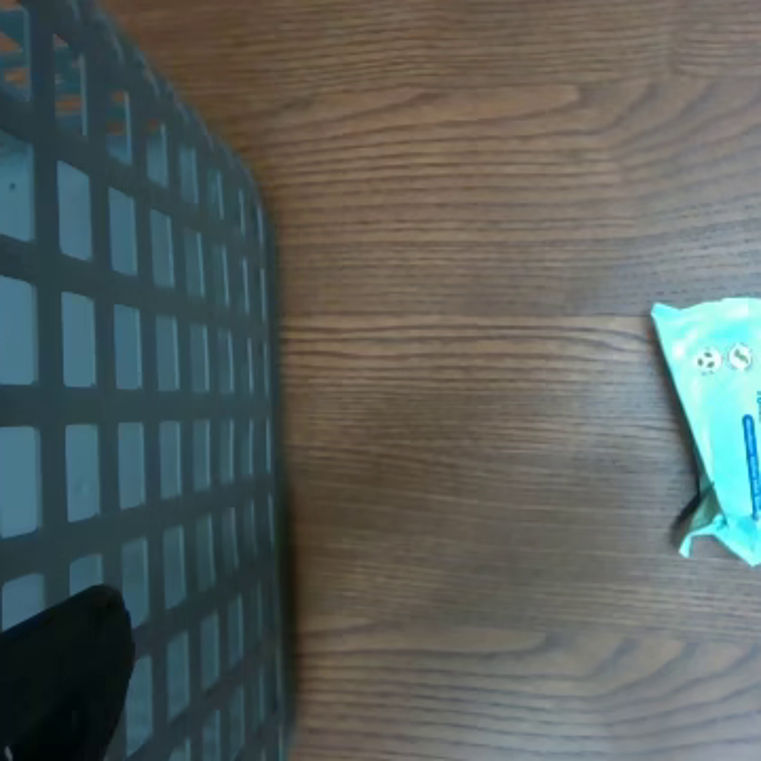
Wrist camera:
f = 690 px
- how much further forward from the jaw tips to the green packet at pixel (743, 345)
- About 22.0 cm along the axis.
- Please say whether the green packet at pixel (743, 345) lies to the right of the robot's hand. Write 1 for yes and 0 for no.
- 1
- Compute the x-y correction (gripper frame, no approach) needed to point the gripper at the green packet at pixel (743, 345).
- It's 12.1 cm right and 5.1 cm down.
